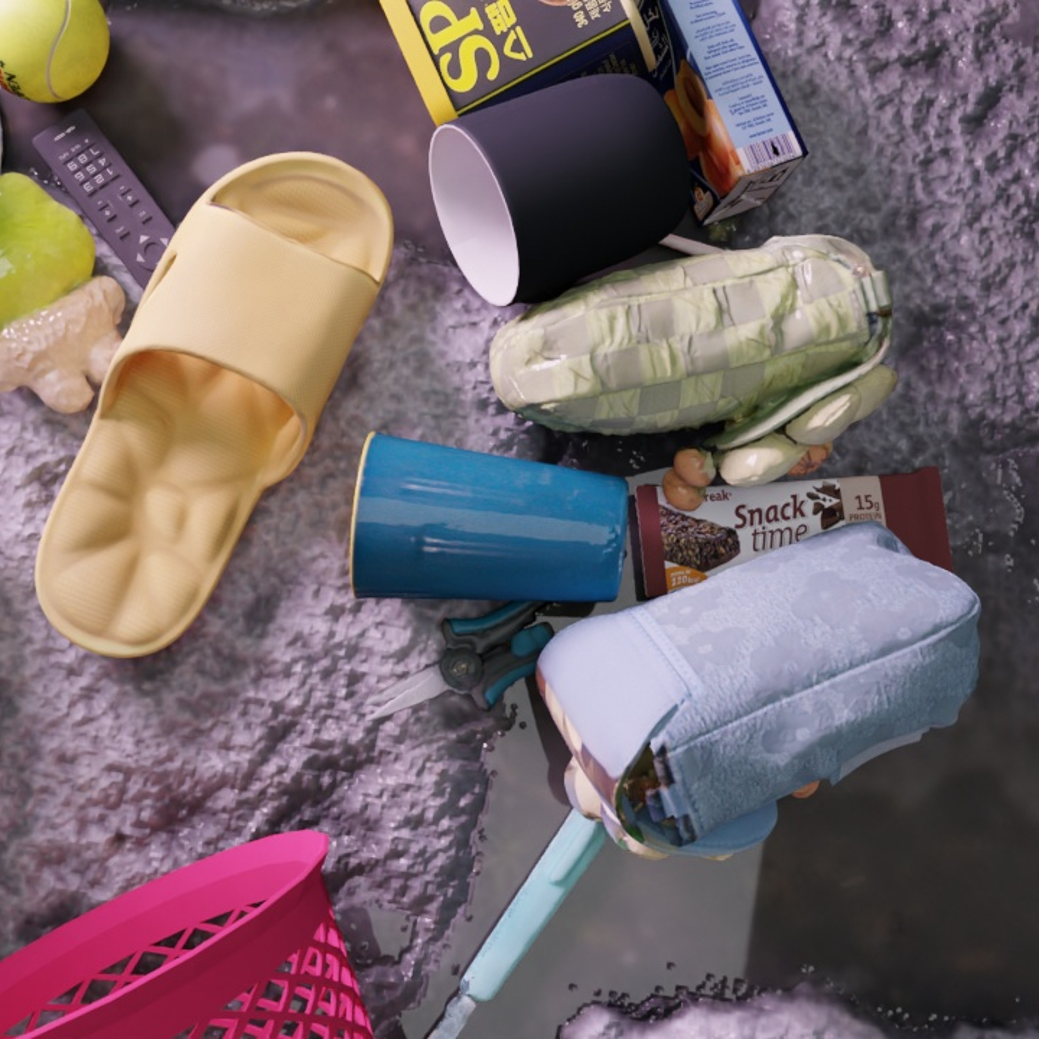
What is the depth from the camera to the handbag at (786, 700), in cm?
60.1
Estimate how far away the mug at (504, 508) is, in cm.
61.5
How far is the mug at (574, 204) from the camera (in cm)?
62.1
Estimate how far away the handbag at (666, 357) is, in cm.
62.3
